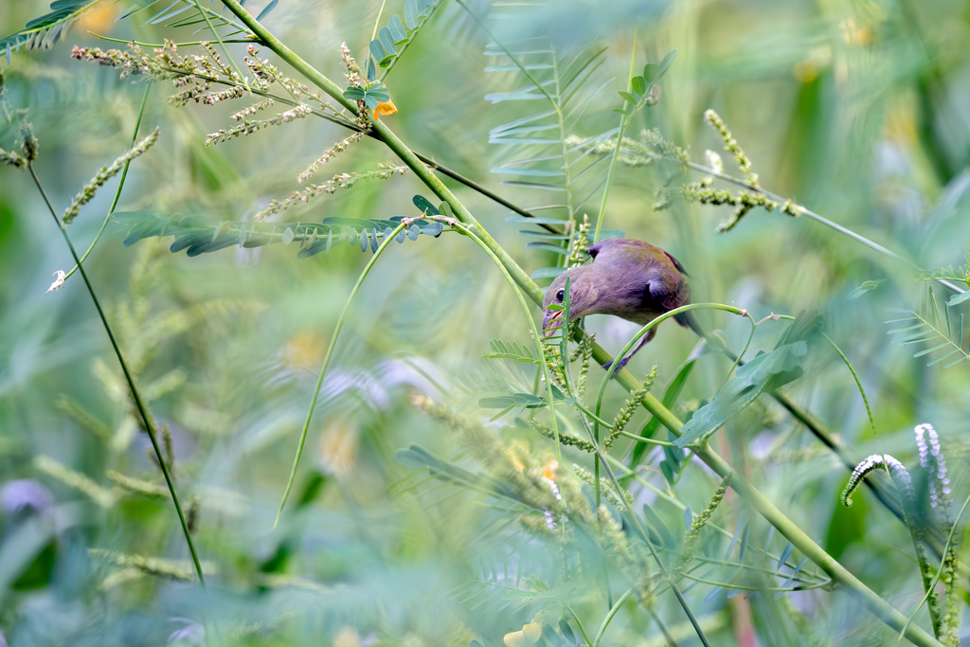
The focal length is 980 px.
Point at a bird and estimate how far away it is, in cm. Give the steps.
Position in the image: (621, 289)
Endpoints: (547, 293), (688, 285)
Span in pixels = sqrt((688 - 547)**2 + (293 - 285)**2) = 141 px
True span ~ 8.3 cm
Depth = focal length * true span / span in pixels = 980 * 8.3 / 141 = 57.7 cm
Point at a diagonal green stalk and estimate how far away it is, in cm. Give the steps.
Position in the image: (129, 381)
Endpoints: (33, 166), (205, 584)
Span in pixels = sqrt((205 - 33)**2 + (584 - 166)**2) = 452 px
True span ~ 22.1 cm
Depth = focal length * true span / span in pixels = 980 * 22.1 / 452 = 47.9 cm
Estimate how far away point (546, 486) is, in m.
0.418
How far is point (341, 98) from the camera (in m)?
0.415
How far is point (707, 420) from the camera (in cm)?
39.8
